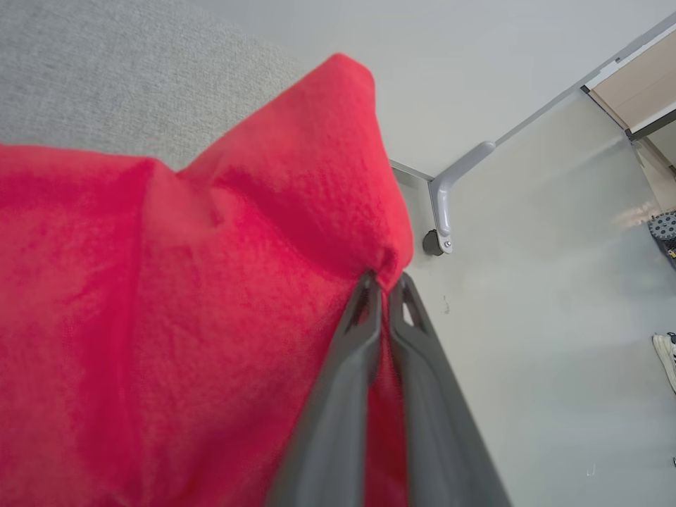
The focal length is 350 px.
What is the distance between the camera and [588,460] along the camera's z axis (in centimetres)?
97.2

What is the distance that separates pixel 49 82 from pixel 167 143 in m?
0.057

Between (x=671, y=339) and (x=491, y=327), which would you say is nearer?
(x=491, y=327)

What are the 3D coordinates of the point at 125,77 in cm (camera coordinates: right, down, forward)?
(-11.7, -9.8, 19.9)

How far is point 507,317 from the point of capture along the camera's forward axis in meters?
1.020

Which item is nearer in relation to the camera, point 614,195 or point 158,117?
point 158,117

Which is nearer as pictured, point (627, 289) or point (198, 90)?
point (198, 90)

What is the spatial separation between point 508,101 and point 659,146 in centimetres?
419.1

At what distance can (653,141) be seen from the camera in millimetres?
3289

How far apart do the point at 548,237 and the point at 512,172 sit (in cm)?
31.5

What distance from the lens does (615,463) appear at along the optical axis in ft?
3.387

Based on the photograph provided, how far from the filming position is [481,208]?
1.167m

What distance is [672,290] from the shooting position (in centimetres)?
202.7

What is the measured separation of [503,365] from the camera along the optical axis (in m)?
0.934

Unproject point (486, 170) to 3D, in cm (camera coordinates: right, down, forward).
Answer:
(56.7, -31.9, 127.5)

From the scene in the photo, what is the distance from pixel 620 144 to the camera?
9.028 ft

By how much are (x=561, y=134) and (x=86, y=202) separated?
2.413 meters
